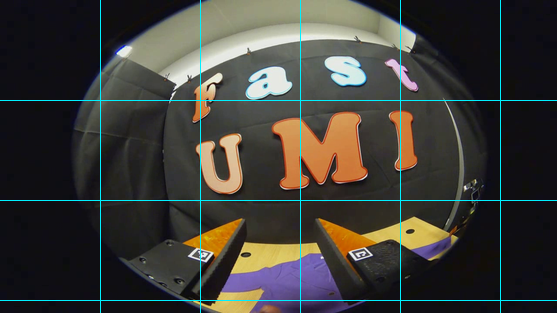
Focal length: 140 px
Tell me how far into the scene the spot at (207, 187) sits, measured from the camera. 712 mm.
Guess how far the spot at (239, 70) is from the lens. 725 mm.
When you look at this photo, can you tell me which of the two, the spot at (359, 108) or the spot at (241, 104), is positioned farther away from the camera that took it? The spot at (241, 104).
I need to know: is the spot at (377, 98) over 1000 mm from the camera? No.
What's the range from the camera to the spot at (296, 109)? 582 mm.
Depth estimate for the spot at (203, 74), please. 820 mm.
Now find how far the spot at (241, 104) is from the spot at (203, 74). 636 mm.
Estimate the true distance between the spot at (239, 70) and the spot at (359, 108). 779 mm.
